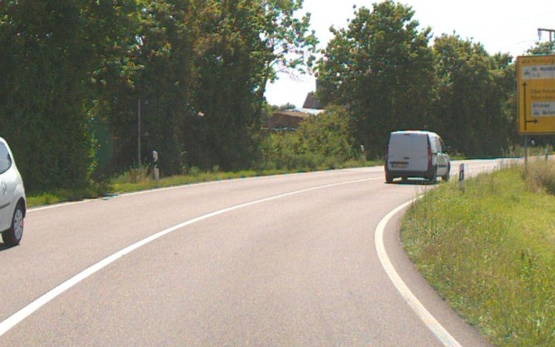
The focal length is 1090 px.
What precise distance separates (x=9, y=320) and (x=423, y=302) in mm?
4144

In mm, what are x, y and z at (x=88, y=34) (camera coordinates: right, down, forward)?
(-5291, -3704, 30251)

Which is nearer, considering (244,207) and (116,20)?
(244,207)

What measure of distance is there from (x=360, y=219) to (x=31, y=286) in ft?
37.8

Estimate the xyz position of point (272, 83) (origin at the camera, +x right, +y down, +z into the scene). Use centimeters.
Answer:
(-23, -412, 5266)

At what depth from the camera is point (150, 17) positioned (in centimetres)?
3215

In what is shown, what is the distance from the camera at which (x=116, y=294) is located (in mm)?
10595

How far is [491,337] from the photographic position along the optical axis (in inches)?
354

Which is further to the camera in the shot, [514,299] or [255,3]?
[255,3]

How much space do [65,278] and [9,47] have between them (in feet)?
51.4

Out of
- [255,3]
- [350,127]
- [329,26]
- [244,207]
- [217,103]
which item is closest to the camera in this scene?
[244,207]

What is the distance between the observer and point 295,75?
5067cm

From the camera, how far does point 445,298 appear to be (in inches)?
437

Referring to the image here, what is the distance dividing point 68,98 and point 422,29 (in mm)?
38019

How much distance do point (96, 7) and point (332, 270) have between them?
18.8m

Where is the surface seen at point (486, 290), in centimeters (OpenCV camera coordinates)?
(200, 106, 1080)

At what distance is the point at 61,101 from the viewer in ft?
95.9

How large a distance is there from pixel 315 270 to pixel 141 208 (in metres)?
10.0

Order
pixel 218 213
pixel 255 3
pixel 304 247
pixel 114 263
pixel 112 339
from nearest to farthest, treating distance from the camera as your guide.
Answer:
pixel 112 339
pixel 114 263
pixel 304 247
pixel 218 213
pixel 255 3

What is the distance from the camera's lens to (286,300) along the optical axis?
1065 cm

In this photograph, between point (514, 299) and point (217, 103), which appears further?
point (217, 103)

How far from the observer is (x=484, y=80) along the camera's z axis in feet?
238

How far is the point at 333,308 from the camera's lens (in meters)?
10.3
